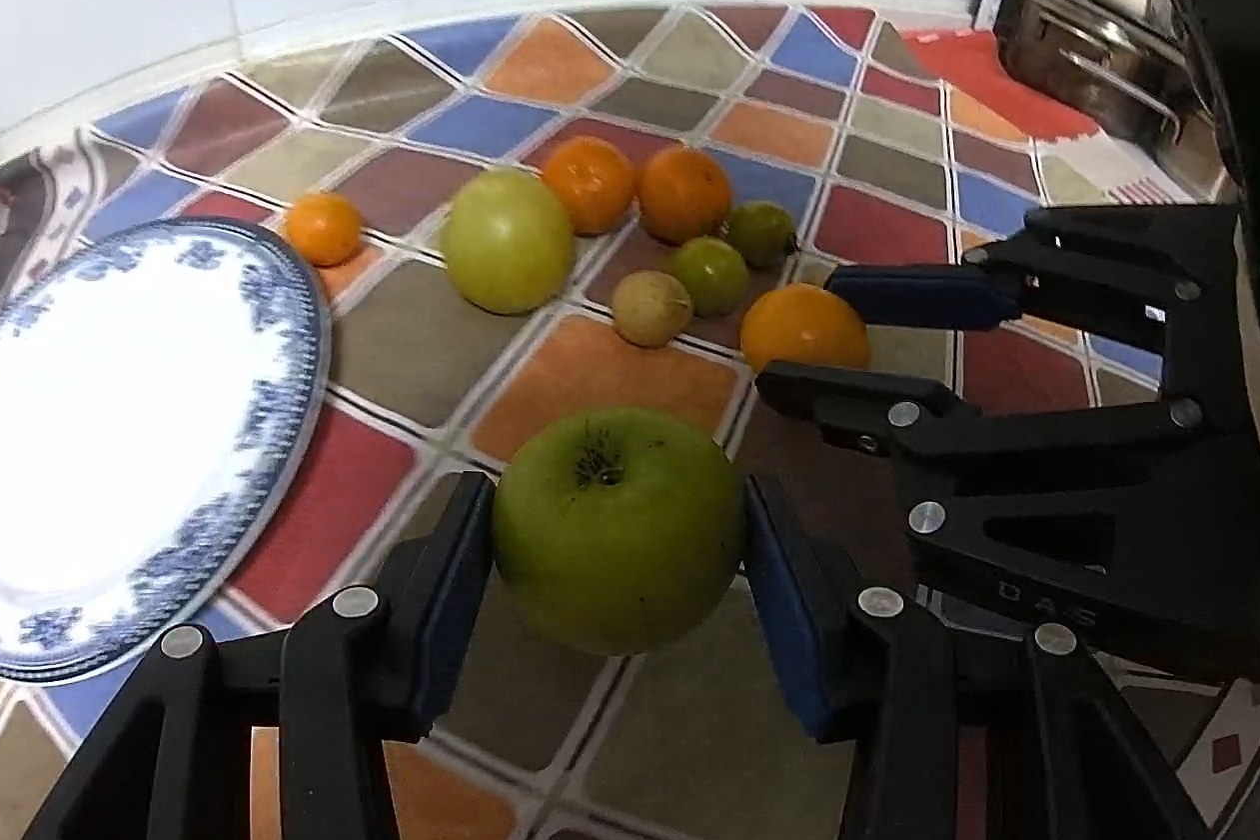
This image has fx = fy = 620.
### Give me the range from the camera to the patterned worktop. Tell me briefly.
The camera is separated from the patterned worktop by 211 mm.

### Give me the range from the camera to the large green apple. Tell me briefly.
The camera is separated from the large green apple by 98 mm.

### Would the large green apple make it through a 30 mm-wide passage?
No.

